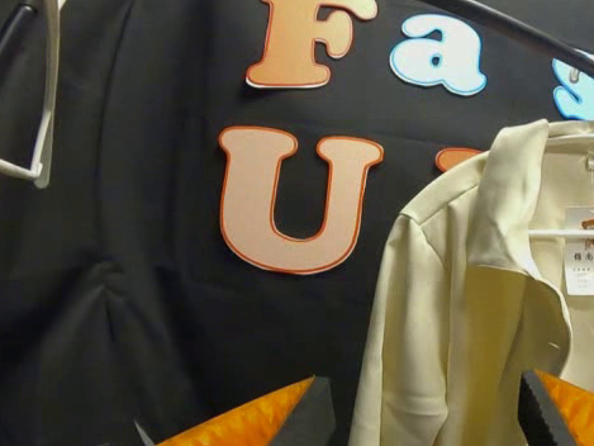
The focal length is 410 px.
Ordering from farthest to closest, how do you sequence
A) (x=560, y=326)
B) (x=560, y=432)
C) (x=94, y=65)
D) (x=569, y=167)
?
1. (x=94, y=65)
2. (x=569, y=167)
3. (x=560, y=326)
4. (x=560, y=432)

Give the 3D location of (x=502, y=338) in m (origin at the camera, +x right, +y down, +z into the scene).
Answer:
(0.161, 0.113, 0.290)

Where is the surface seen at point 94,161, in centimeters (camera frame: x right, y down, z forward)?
(-45.4, -13.5, 79.9)

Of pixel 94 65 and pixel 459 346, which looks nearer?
pixel 459 346

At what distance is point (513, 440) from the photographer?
0.830 ft

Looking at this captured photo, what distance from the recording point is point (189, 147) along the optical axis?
83.2 cm

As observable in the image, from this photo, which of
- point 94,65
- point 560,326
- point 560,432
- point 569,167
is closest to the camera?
point 560,432

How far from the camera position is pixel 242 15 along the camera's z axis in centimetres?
83.3

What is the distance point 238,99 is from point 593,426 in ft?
2.789

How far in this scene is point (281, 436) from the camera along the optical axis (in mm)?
107

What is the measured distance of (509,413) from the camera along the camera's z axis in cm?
26.5

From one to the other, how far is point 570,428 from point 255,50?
35.79 inches

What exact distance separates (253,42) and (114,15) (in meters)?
0.372

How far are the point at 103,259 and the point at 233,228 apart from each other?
0.990 ft

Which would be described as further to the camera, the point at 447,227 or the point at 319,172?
the point at 319,172

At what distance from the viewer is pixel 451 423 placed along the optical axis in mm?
304

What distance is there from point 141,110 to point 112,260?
36.0 centimetres

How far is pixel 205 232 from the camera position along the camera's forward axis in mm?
824

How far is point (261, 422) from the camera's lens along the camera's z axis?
0.379 ft

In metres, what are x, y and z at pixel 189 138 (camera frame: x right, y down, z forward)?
(-0.238, -0.194, 0.832)

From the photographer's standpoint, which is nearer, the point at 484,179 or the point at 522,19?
the point at 484,179

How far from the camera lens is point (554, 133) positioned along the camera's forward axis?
292 millimetres

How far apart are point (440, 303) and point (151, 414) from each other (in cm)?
77.5
